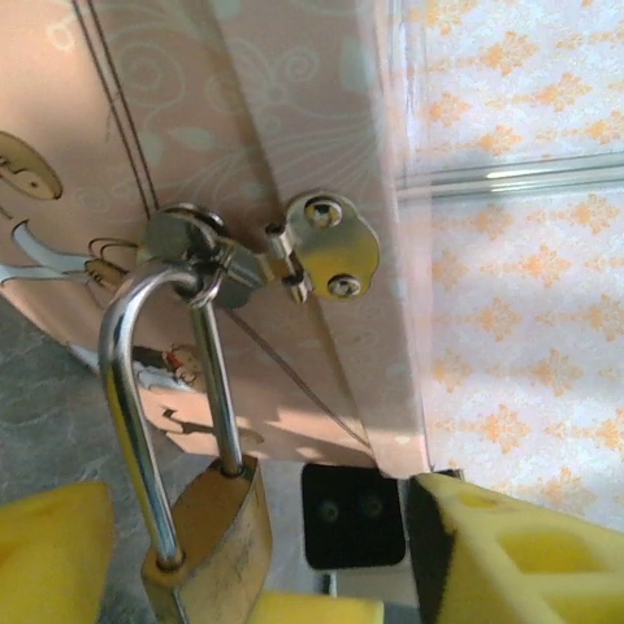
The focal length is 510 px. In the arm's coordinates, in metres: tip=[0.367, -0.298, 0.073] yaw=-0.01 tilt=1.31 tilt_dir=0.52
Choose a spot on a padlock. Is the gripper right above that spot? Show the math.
Padlock: at (215, 538)
Spot straight below the gripper: (231, 499)
Offset right in the image ≈ -0.008 m
Offset up in the image ≈ -0.005 m
Image right, in the arm's axes = (cos(yaw), sin(yaw)) = (cos(-0.01), sin(-0.01)) = (1.000, -0.010)
Image up, in the arm's axes = (-sin(yaw), cos(yaw)) = (0.010, 1.000)
Move = offset right · image right + offset up · image up = -0.008 · (1.000, -0.010) + (-0.005) · (0.010, 1.000) = (-0.008, -0.005) m
Target = tip + move = (0.367, -0.298) + (-0.008, -0.005) = (0.359, -0.303) m
Length of the move = √((-0.008)² + (-0.005)²) = 0.009 m
Lined up (within 0.02 m)? 0.009 < 0.02, so yes
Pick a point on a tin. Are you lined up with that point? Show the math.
Tin: at (277, 144)
Spot straight below the gripper: (231, 499)
Offset right in the image ≈ -0.032 m (as if seen from straight overhead; perspective puts the point's pixel right of the landing spot)
Offset up in the image ≈ 0.054 m
Image right, in the arm's axes = (cos(yaw), sin(yaw)) = (cos(-0.01), sin(-0.01)) = (1.000, -0.010)
Image up, in the arm's axes = (-sin(yaw), cos(yaw)) = (0.010, 1.000)
Move = offset right · image right + offset up · image up = -0.032 · (1.000, -0.010) + 0.054 · (0.010, 1.000) = (-0.031, 0.054) m
Target = tip + move = (0.367, -0.298) + (-0.031, 0.054) = (0.336, -0.244) m
Length of the move = √((-0.031)² + 0.054²) = 0.062 m
Lined up (within 0.02 m)? 0.062 ≥ 0.02, so no
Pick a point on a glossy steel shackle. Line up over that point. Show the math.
Glossy steel shackle: at (124, 391)
Spot straight below the gripper: (231, 499)
Offset right in the image ≈ -0.030 m
Offset up in the image ≈ 0.023 m
Image right, in the arm's axes = (cos(yaw), sin(yaw)) = (cos(-0.01), sin(-0.01)) = (1.000, -0.010)
Image up, in the arm's axes = (-sin(yaw), cos(yaw)) = (0.010, 1.000)
Move = offset right · image right + offset up · image up = -0.030 · (1.000, -0.010) + 0.023 · (0.010, 1.000) = (-0.030, 0.023) m
Target = tip + move = (0.367, -0.298) + (-0.030, 0.023) = (0.337, -0.275) m
Length of the move = √((-0.030)² + 0.023²) = 0.038 m
Already lined up (within 0.02 m)? 0.038 ≥ 0.02, so no
